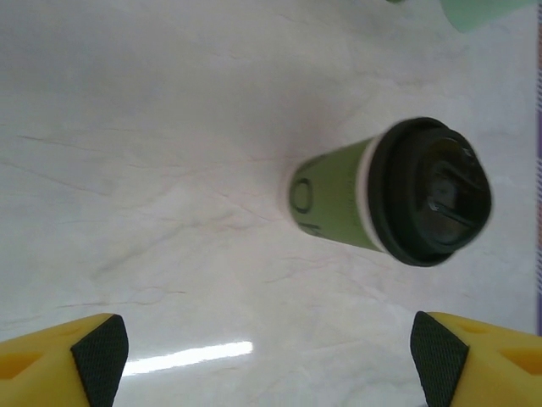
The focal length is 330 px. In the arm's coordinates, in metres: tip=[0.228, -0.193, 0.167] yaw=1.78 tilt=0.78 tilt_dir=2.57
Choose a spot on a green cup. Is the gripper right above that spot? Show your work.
Green cup: at (403, 192)
Where the gripper would land: (137, 273)
Error right in the image ≈ 0.103 m
Error up in the image ≈ 0.046 m
Image right, in the arm's axes = (cos(yaw), sin(yaw)) = (cos(1.78), sin(1.78)) = (-0.208, 0.978)
Image up, in the arm's axes = (-sin(yaw), cos(yaw)) = (-0.978, -0.208)
Move = error right × image right + error up × image up = 0.103 × (-0.208, 0.978) + 0.046 × (-0.978, -0.208) = (-0.066, 0.091) m
New position = tip + move = (0.228, -0.193) + (-0.066, 0.091) = (0.162, -0.102) m
Length of the move = √((-0.066)² + 0.091²) = 0.112 m
Lined up (within 0.02 m)? 0.112 ≥ 0.02, so no
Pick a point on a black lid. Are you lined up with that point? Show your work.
Black lid: at (429, 194)
Where the gripper would land: (137, 273)
Error right in the image ≈ 0.122 m
Error up in the image ≈ 0.046 m
Image right, in the arm's axes = (cos(yaw), sin(yaw)) = (cos(1.78), sin(1.78)) = (-0.208, 0.978)
Image up, in the arm's axes = (-sin(yaw), cos(yaw)) = (-0.978, -0.208)
Move = error right × image right + error up × image up = 0.122 × (-0.208, 0.978) + 0.046 × (-0.978, -0.208) = (-0.070, 0.110) m
New position = tip + move = (0.228, -0.193) + (-0.070, 0.110) = (0.158, -0.083) m
Length of the move = √((-0.070)² + 0.110²) = 0.130 m
Lined up (within 0.02 m)? 0.130 ≥ 0.02, so no
